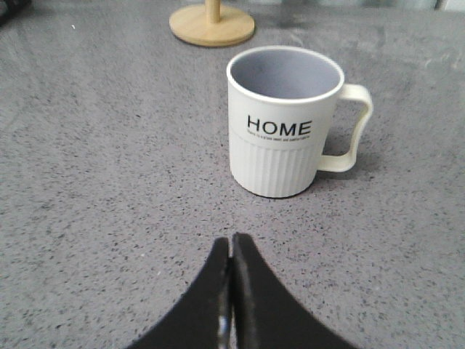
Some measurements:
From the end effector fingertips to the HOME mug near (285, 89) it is 20.3 cm.
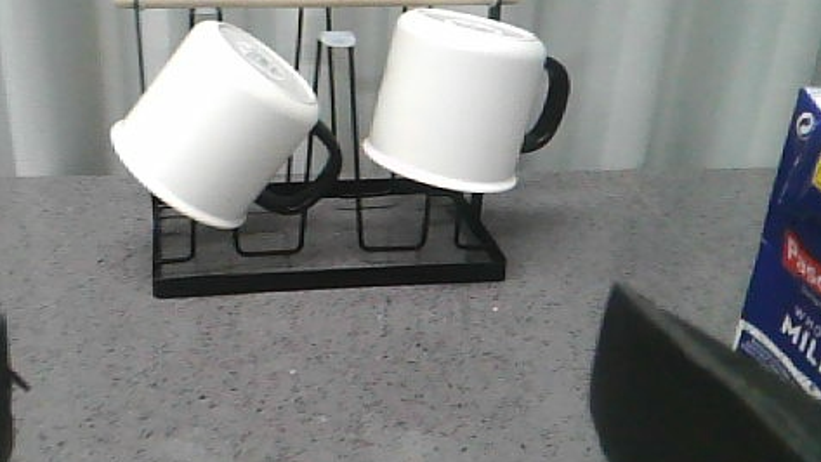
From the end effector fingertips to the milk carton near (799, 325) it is 25.1 cm.
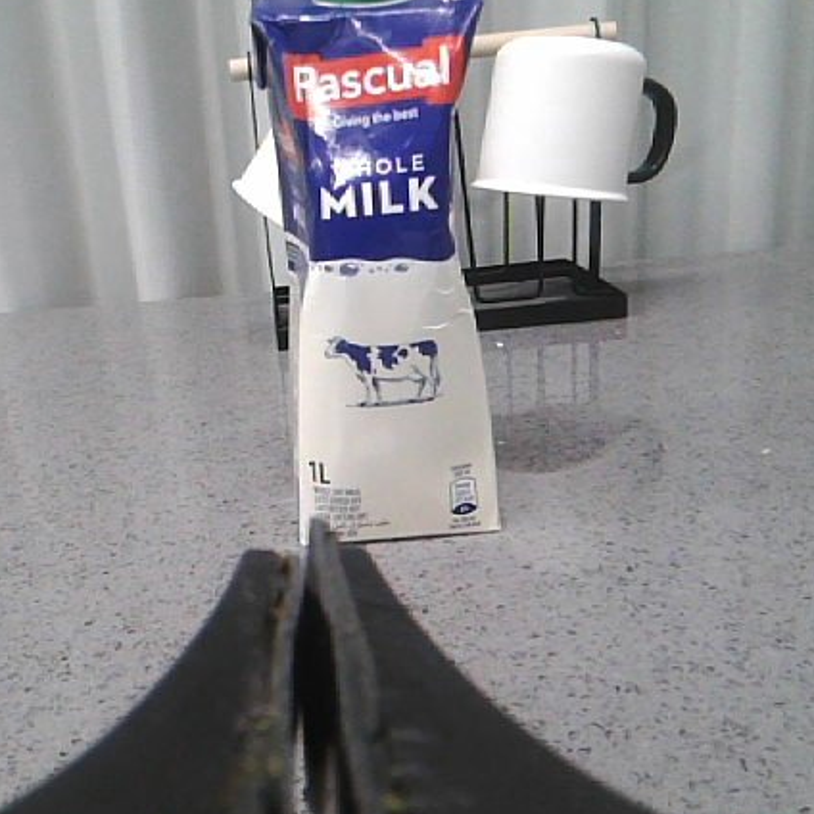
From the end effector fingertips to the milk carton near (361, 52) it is 22.4 cm.
